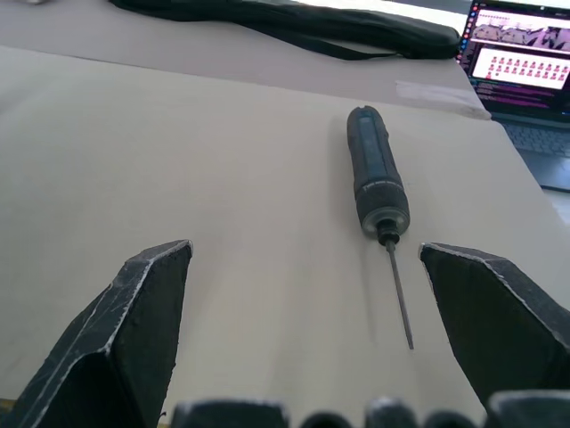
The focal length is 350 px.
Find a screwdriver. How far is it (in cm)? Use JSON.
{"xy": [383, 209], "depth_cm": 24.1}
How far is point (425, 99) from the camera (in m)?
0.445
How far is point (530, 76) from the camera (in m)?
0.731
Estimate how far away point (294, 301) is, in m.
0.210
